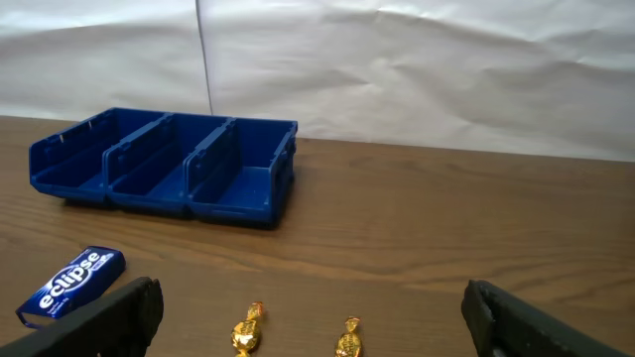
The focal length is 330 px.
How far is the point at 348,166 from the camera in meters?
0.53

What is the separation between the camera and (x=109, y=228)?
0.38 meters

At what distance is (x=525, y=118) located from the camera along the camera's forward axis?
552mm

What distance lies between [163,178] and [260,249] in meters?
0.21

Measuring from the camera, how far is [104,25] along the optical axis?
1.844 ft

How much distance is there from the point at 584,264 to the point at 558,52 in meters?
0.34

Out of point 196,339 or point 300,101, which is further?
point 300,101

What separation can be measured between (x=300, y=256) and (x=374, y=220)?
0.367ft

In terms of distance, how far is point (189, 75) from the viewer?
58.4cm

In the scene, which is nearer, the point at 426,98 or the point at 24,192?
the point at 24,192

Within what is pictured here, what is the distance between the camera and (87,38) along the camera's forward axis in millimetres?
578

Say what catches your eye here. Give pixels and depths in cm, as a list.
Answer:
- blue tray (159, 183): 45.8 cm

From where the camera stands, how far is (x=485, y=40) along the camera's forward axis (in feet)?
1.65

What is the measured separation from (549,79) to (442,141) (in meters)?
0.19

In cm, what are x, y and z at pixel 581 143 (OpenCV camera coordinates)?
(46.4, -6.7, 56.2)

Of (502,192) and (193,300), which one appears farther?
(502,192)

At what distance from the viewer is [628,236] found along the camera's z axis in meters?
0.39

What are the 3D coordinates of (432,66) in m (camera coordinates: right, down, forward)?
(0.190, -0.188, 0.530)
